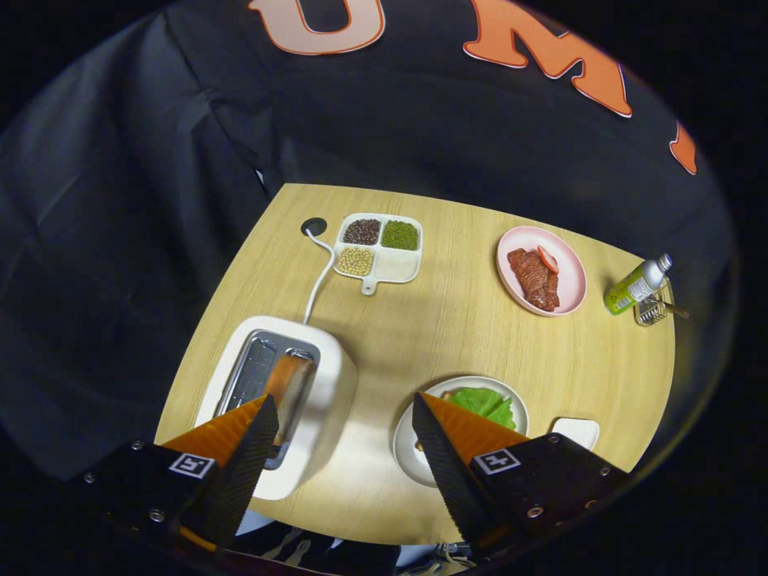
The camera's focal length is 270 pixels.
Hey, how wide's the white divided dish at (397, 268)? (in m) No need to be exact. About 0.17 m
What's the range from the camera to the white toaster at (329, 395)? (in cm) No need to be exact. About 23 cm
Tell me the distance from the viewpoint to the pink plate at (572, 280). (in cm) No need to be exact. About 41 cm
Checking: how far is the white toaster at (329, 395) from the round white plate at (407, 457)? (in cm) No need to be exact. About 20 cm
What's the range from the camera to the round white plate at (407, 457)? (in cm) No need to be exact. About 30 cm
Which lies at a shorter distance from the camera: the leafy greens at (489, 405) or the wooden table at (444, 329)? The leafy greens
